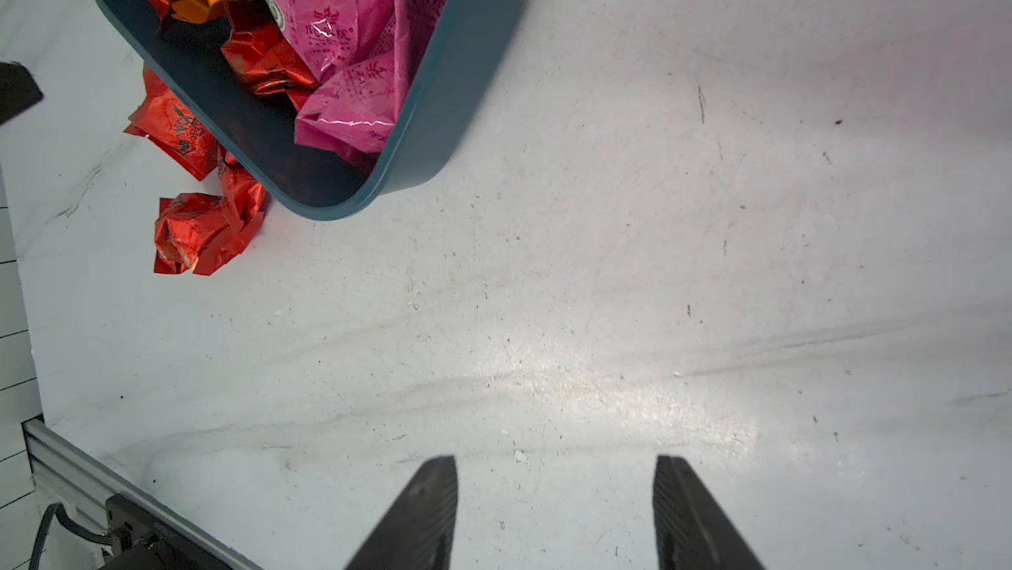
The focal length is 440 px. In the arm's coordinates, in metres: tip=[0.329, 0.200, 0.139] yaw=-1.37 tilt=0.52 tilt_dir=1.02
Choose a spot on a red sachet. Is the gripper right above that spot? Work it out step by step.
Red sachet: at (162, 120)
Spot straight below the gripper: (662, 318)
Error right in the picture ≈ -0.307 m
Error up in the picture ≈ 0.092 m
Picture right, in the arm's axes = (cos(yaw), sin(yaw)) = (cos(-1.37), sin(-1.37)) = (0.199, -0.980)
Picture up, in the arm's axes = (-sin(yaw), cos(yaw)) = (0.980, 0.199)
Move = error right * picture right + error up * picture up = -0.307 * (0.199, -0.980) + 0.092 * (0.980, 0.199) = (0.029, 0.319) m
New position = tip + move = (0.329, 0.200) + (0.029, 0.319) = (0.358, 0.519) m
Length of the move = sqrt(0.029^2 + 0.319^2) = 0.320 m
Lined up (within 0.02 m)? 0.320 >= 0.02, so no
